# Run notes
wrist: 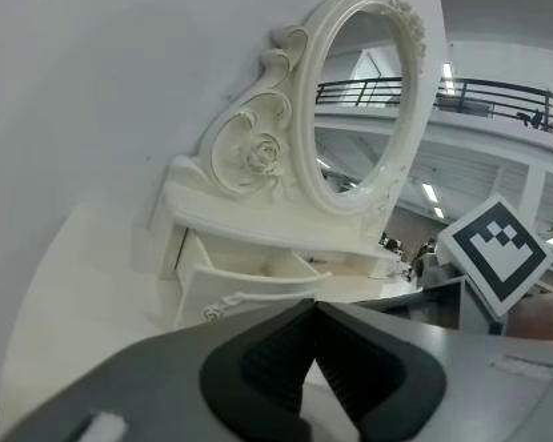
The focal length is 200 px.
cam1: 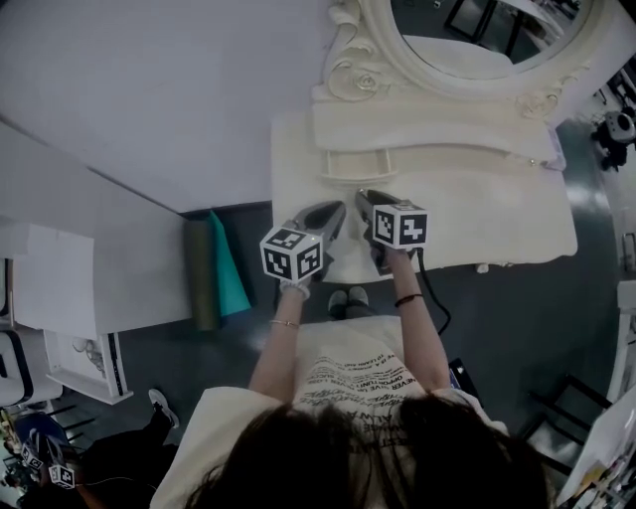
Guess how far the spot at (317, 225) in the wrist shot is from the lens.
Approx. 19.8 in.
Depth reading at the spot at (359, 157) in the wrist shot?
Approx. 174.7 in.
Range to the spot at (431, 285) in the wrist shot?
Approx. 3.9 in.
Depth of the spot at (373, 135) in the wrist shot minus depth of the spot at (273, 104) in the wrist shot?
Approx. 113.9 in.
